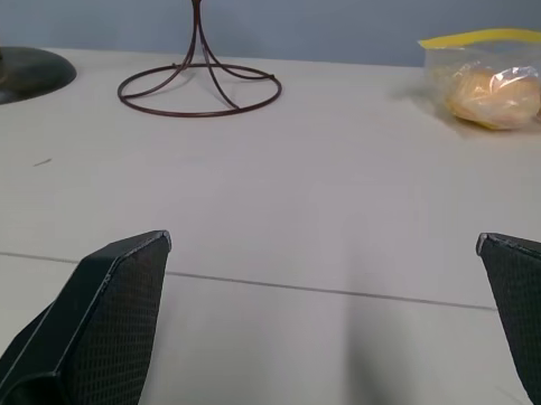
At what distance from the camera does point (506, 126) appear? around 14.9 inches
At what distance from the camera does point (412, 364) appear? around 6.5 inches
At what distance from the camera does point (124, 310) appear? around 2.9 inches
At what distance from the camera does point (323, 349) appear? around 6.7 inches
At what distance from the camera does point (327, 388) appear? around 6.1 inches
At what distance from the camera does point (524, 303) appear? around 3.3 inches
